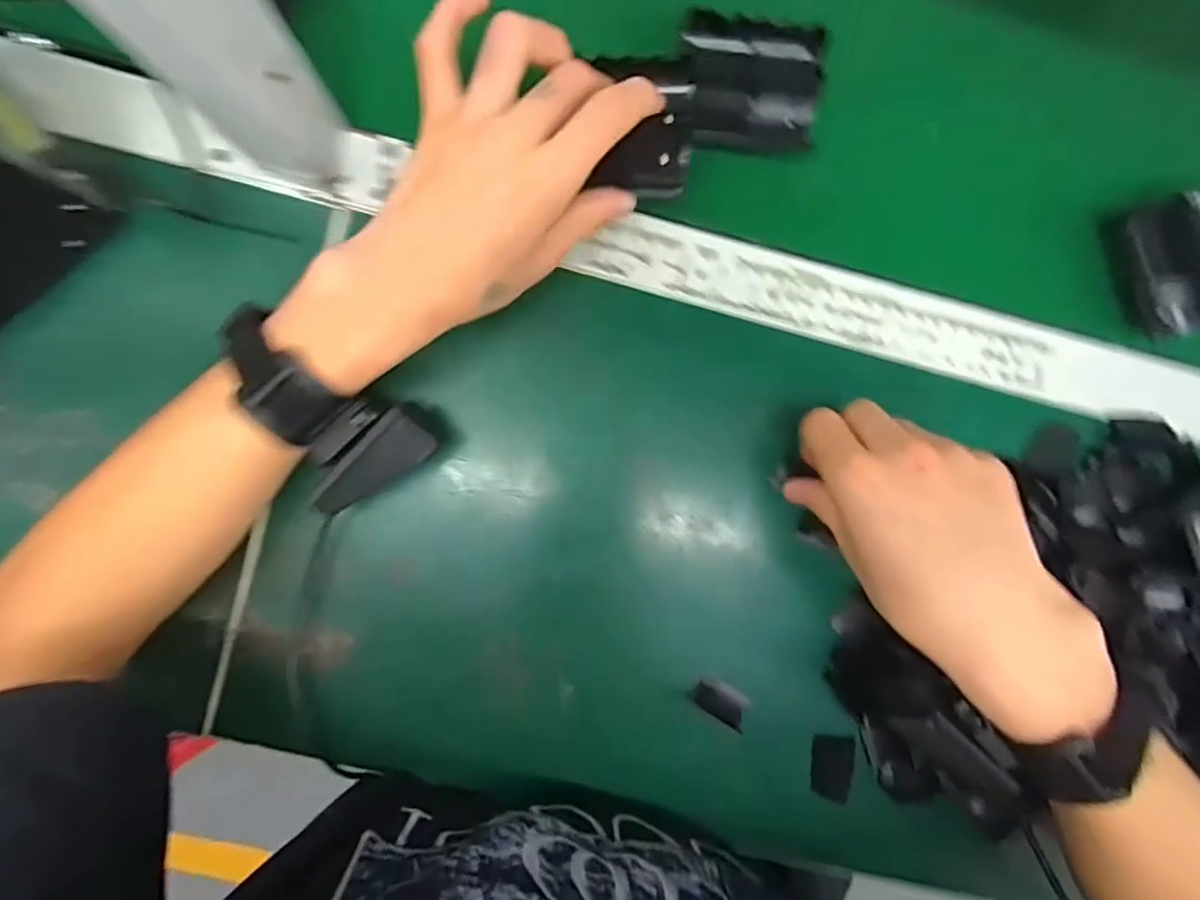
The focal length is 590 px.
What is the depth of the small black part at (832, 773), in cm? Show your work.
Edge pixels: (835, 735), (835, 803)
Actual size ≈ 4.0 cm
Size in the image = 803 − 735 = 68 px
Distance from the camera = focal length × actual size ÷ size in the image = 590 × 4.0 ÷ 68 = 34.7 cm
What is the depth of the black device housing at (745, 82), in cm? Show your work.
Edge pixels: (680, 53), (824, 53)
Actual size ≈ 8.0 cm
Size in the image = 824 − 680 = 144 px
Distance from the camera = focal length × actual size ÷ size in the image = 590 × 8.0 ÷ 144 = 32.8 cm
